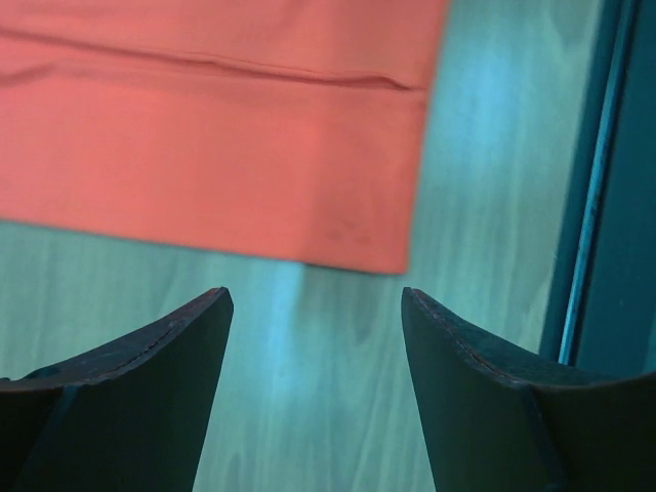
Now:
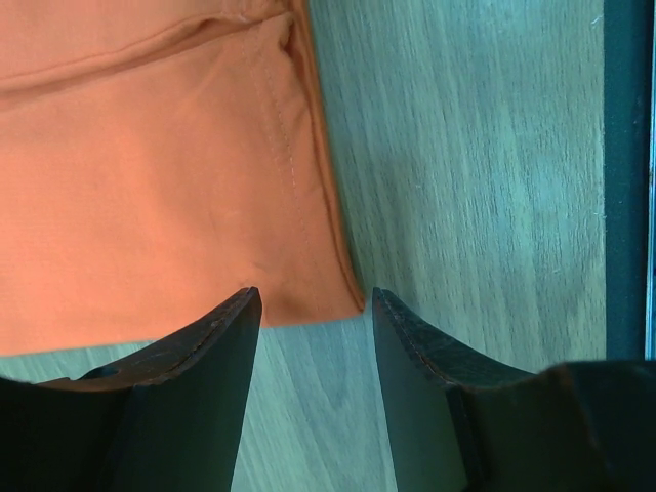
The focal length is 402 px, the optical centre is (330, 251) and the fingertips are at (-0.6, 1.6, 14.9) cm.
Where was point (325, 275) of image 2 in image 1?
[389, 242]
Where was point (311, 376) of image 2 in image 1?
[347, 312]
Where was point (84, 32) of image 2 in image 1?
[310, 54]
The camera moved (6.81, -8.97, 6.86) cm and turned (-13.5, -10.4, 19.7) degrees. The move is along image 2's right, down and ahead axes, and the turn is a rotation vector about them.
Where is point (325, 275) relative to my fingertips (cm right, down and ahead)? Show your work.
In image 1: (389, 242)
Lens distortion: small
With the camera's turn undone = (389, 242) rotated by (13.5, 10.4, -19.7) degrees = (445, 109)
Disparity in y = 109 - 275 = -166 px
Pixels from centre = 109 - 251 = -142 px
Depth = (focal length * move down - pixels from centre * move ahead) / disparity = (402 * (-8.97) - (-142) * 6.86) / (-166) = (-3605.94 - (-974.12)) / (-166) = -2631.82 / (-166) = 15.9 cm
Right of the camera = (x - centre x) * depth / focal length = (325 - 330) * 15.9 / 402 = -0.2 cm
Down from the camera = (y - centre y) * depth / focal length = (275 - 251) * 15.9 / 402 = 0.9 cm
Offset = (right, down, depth) - fingertips = (-0.2, 0.9, 15.9) - (-0.6, 1.6, 14.9) = (0.4, -0.7, 1.0) cm
Would the fingertips close on that exact spot? maybe
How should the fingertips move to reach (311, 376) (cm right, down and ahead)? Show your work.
In image 1: (347, 312)
Lens distortion: small
With the camera's turn undone = (347, 312) rotated by (13.5, 10.4, -19.7) degrees = (424, 196)
Disparity in y = 196 - 376 = -180 px
Pixels from centre = 196 - 251 = -55 px
Depth = (focal length * move down - pixels from centre * move ahead) / disparity = (402 * (-8.97) - (-55) * 6.86) / (-180) = (-3605.94 - (-377.3)) / (-180) = -3228.64 / (-180) = 17.9 cm
Right of the camera = (x - centre x) * depth / focal length = (311 - 330) * 17.9 / 402 = -0.8 cm
Down from the camera = (y - centre y) * depth / focal length = (376 - 251) * 17.9 / 402 = 5.6 cm
Offset = (right, down, depth) - fingertips = (-0.8, 5.6, 17.9) - (-0.6, 1.6, 14.9) = (-0.2, 4.0, 3.0) cm
Would the fingertips close on that exact spot? no
